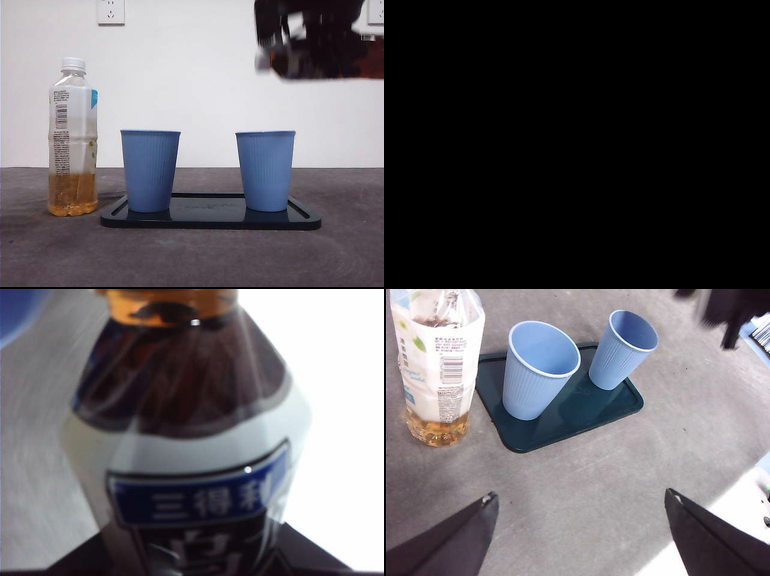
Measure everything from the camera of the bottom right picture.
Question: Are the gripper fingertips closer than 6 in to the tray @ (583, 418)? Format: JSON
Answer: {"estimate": false}

